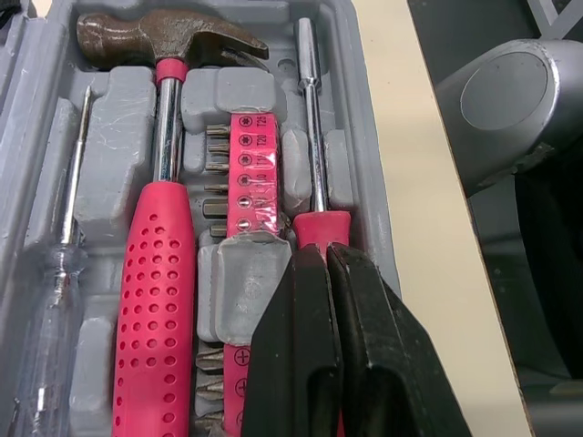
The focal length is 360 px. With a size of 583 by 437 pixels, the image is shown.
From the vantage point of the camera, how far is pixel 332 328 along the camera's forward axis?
0.062 meters

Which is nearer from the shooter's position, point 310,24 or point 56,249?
point 56,249

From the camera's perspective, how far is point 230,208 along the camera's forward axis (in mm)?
114

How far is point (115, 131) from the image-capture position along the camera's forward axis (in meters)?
0.122

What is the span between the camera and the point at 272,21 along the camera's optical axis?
0.149m

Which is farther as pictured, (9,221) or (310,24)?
(310,24)

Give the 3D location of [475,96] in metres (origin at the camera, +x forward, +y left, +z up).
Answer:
(0.258, -0.130, 0.087)

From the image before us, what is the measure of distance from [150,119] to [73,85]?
0.112 feet

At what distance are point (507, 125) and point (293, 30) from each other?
0.557 ft

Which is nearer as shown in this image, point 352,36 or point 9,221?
point 9,221

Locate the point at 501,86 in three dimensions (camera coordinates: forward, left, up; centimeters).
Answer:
(24.6, -14.2, 9.0)

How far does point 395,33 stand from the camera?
0.169 m

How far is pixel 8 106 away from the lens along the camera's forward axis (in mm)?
120

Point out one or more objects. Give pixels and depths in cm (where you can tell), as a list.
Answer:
- clear screwdriver [63,254]
- pink-handled driver [311,137]: 12.9 cm
- pink bit strip [239,172]: 11.8 cm
- hammer [164,182]: 11.6 cm

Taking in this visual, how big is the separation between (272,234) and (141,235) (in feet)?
0.129

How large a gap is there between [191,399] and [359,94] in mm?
114

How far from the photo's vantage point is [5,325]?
97mm

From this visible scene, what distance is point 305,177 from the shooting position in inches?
4.79
